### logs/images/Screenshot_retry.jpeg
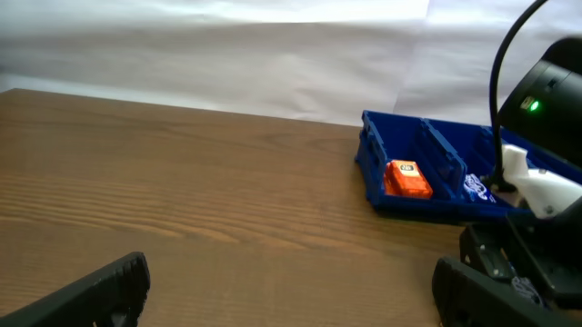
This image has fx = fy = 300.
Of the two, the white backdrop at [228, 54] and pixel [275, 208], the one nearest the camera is pixel [275, 208].
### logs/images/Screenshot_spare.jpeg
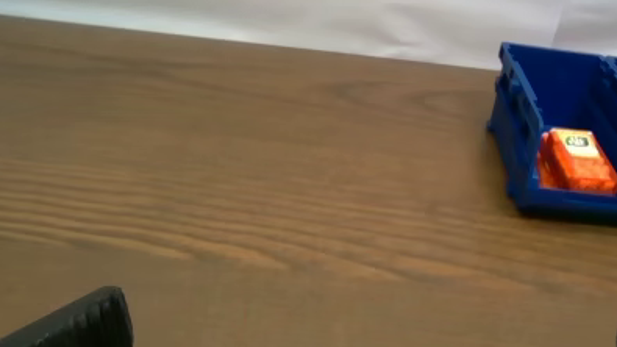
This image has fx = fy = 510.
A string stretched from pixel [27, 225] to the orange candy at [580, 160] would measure 38 centimeters.
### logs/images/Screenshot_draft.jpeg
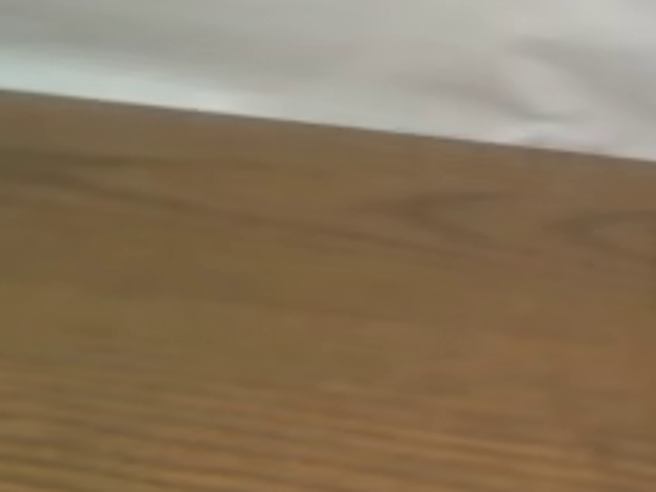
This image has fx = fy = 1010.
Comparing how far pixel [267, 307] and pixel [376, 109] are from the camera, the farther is pixel [376, 109].
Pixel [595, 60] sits 59 centimeters from the camera.
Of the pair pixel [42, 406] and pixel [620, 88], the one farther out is pixel [620, 88].
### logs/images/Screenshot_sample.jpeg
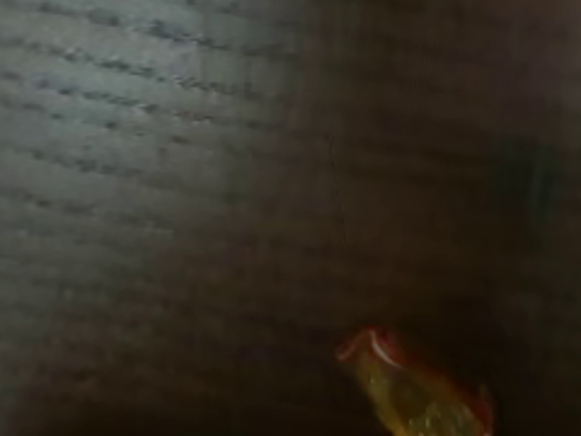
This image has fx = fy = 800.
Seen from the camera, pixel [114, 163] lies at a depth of 9 centimeters.
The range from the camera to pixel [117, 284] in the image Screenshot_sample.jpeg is 9 centimeters.
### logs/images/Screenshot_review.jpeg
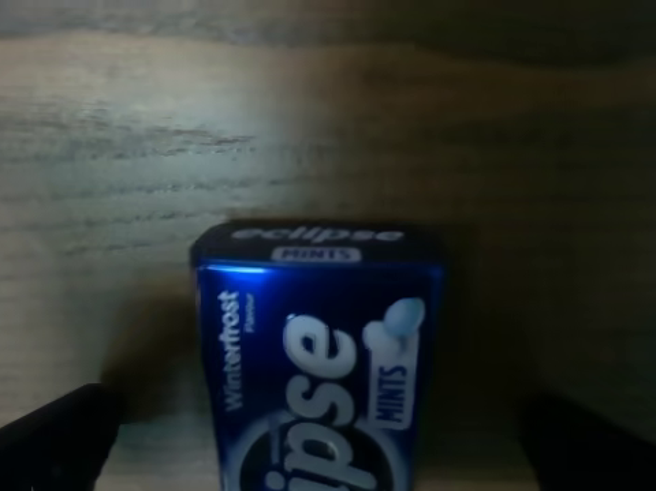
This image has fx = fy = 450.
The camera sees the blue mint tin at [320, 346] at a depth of 6 centimeters.
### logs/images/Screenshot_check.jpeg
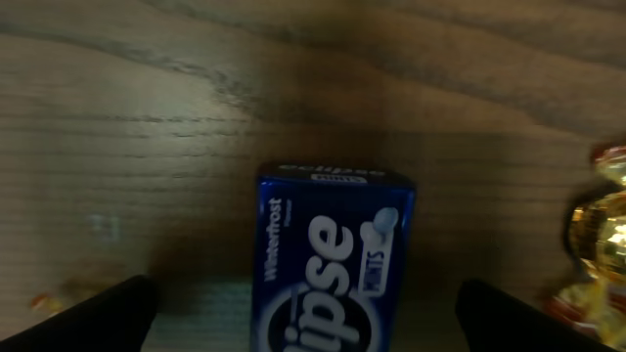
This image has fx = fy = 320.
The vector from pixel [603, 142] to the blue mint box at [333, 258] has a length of 10 centimeters.
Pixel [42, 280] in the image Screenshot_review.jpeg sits 8 centimeters from the camera.
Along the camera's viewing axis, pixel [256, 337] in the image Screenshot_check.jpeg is 8 centimeters out.
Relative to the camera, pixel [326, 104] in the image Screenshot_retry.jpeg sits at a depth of 61 centimeters.
